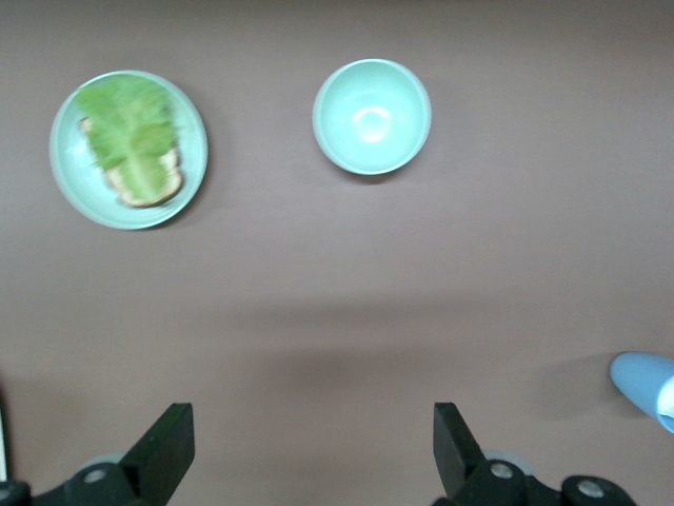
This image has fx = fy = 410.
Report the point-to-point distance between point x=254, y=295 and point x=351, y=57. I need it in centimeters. Around 34.1 cm.
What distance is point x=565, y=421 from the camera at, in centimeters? Around 56.3 cm.
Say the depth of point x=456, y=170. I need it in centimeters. I'd say 53.9 cm.
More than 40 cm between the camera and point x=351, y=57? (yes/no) yes
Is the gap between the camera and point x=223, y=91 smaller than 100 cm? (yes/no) yes
